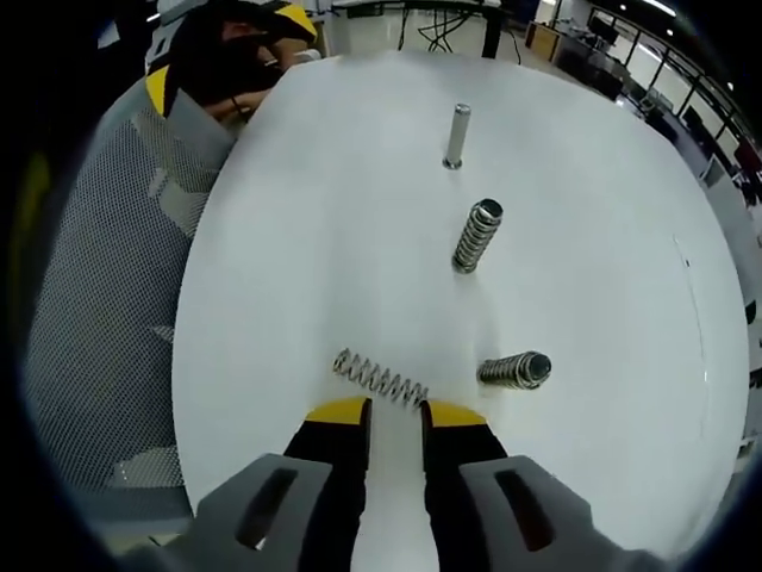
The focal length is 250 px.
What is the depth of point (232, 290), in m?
0.16
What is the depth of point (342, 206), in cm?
17.6
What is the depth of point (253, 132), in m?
0.23
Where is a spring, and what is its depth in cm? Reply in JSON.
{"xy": [485, 215], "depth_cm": 10.3}
